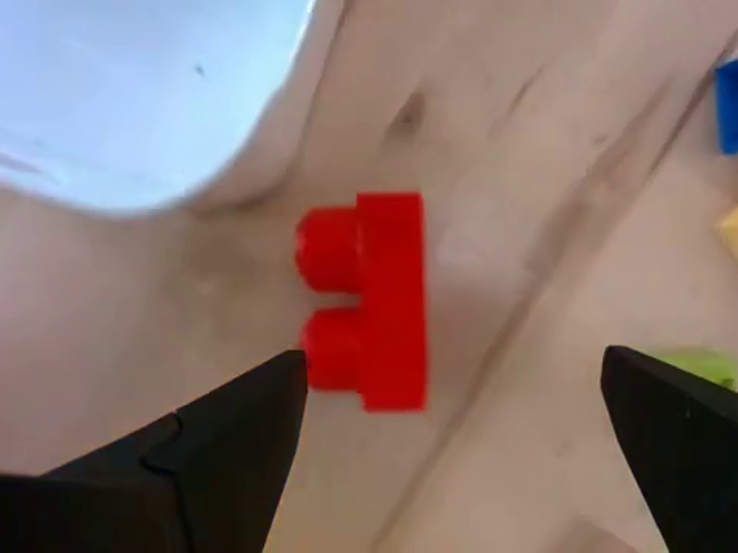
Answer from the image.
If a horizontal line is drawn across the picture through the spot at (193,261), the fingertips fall below it.
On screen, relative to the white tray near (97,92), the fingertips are lower.
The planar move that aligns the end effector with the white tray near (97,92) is 11.1 cm to the left and 5.8 cm up.
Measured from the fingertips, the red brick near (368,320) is 4.0 cm away.
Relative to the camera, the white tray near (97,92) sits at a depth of 15.9 cm.
